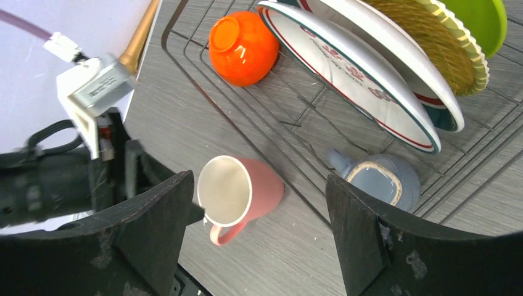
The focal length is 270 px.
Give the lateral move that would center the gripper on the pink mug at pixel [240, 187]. 28mm left, approximately.
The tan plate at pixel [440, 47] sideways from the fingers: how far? For the tan plate at pixel [440, 47]: 148mm right.
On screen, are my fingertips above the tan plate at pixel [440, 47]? Nope.
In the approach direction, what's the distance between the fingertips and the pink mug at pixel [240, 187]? 113mm more.
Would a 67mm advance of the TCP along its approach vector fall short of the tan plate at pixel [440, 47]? yep
